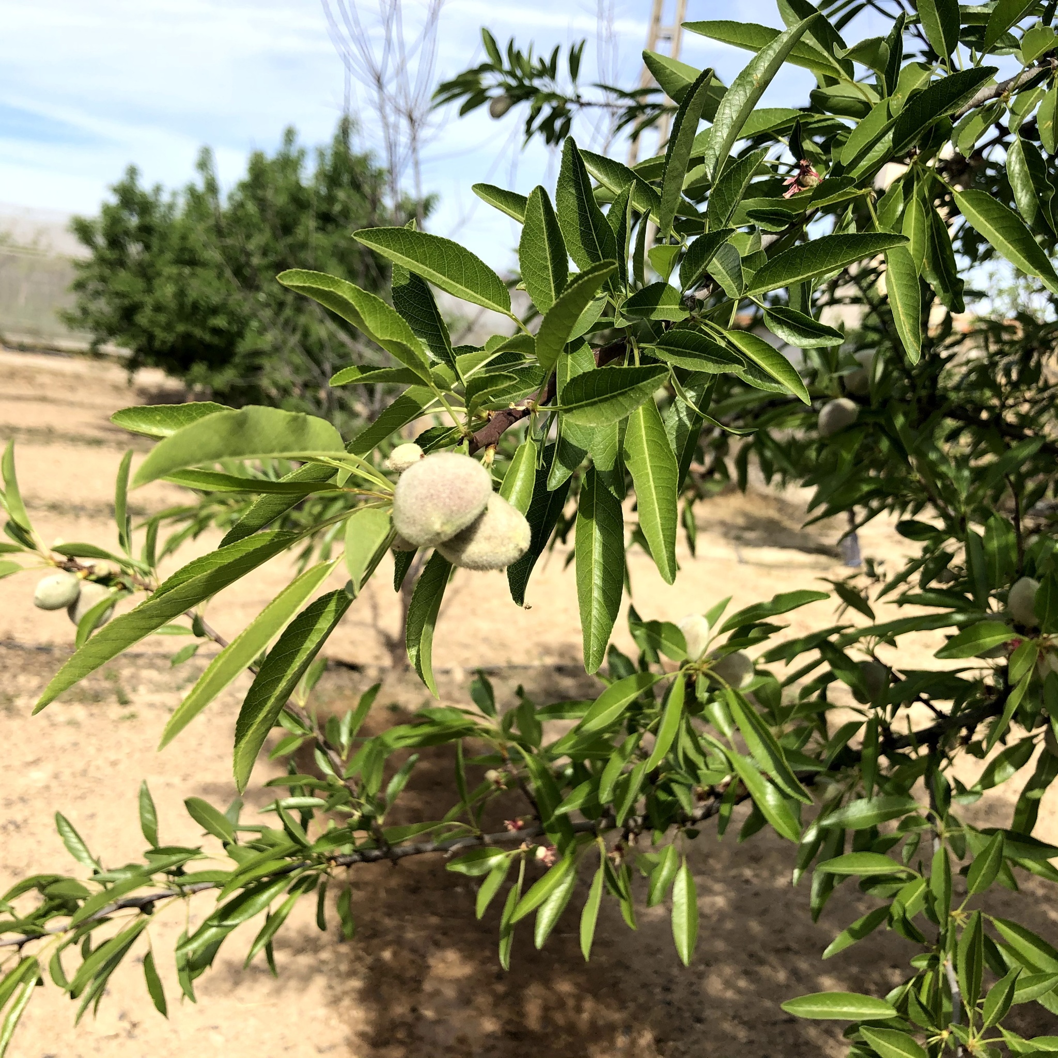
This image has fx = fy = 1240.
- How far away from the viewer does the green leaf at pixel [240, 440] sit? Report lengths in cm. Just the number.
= 29.7
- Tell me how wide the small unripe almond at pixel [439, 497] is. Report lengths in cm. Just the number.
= 2.2
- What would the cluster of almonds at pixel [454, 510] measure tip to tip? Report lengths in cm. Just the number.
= 4.5
